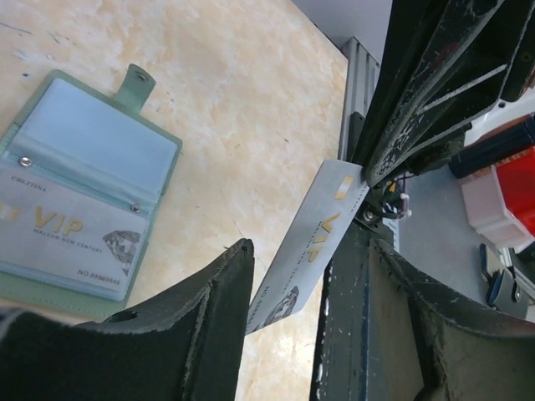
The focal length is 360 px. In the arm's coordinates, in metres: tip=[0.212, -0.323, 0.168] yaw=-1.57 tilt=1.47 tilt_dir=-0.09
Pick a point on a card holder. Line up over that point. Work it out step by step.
Card holder: at (54, 209)
Where the gripper would land: (299, 253)
Gap right in the image ~ -0.087 m
Gap up in the image ~ 0.051 m
Image right, in the arm's axes = (cos(yaw), sin(yaw)) = (cos(-1.57), sin(-1.57)) = (0.001, -1.000)
Image up, in the arm's axes = (-sin(yaw), cos(yaw)) = (1.000, 0.001)
Move = gap right * image right + gap up * image up = -0.087 * (0.001, -1.000) + 0.051 * (1.000, 0.001) = (0.051, 0.087) m
New position = tip + move = (0.212, -0.323) + (0.051, 0.087) = (0.263, -0.236) m
Length of the move = sqrt(0.051**2 + 0.087**2) = 0.101 m
Lined up before the move (within 0.02 m)? 0.101 >= 0.02, so no
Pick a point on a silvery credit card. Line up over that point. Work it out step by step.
Silvery credit card: at (337, 191)
Where the gripper would land: (299, 253)
Gap right in the image ~ 0.003 m
Gap up in the image ~ 0.022 m
Image right, in the arm's axes = (cos(yaw), sin(yaw)) = (cos(-1.57), sin(-1.57)) = (0.001, -1.000)
Image up, in the arm's axes = (-sin(yaw), cos(yaw)) = (1.000, 0.001)
Move = gap right * image right + gap up * image up = 0.003 * (0.001, -1.000) + 0.022 * (1.000, 0.001) = (0.022, -0.003) m
New position = tip + move = (0.212, -0.323) + (0.022, -0.003) = (0.234, -0.326) m
Length of the move = sqrt(0.022**2 + (-0.003)**2) = 0.022 m
Lined up before the move (within 0.02 m)? 0.022 >= 0.02, so no
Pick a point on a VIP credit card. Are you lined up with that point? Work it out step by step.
VIP credit card: at (42, 233)
Where the gripper would land: (299, 253)
Gap right in the image ~ -0.088 m
Gap up in the image ~ 0.034 m
Image right, in the arm's axes = (cos(yaw), sin(yaw)) = (cos(-1.57), sin(-1.57)) = (0.001, -1.000)
Image up, in the arm's axes = (-sin(yaw), cos(yaw)) = (1.000, 0.001)
Move = gap right * image right + gap up * image up = -0.088 * (0.001, -1.000) + 0.034 * (1.000, 0.001) = (0.034, 0.088) m
New position = tip + move = (0.212, -0.323) + (0.034, 0.088) = (0.246, -0.235) m
Length of the move = sqrt(0.034**2 + 0.088**2) = 0.094 m
Lined up (within 0.02 m)? 0.094 >= 0.02, so no
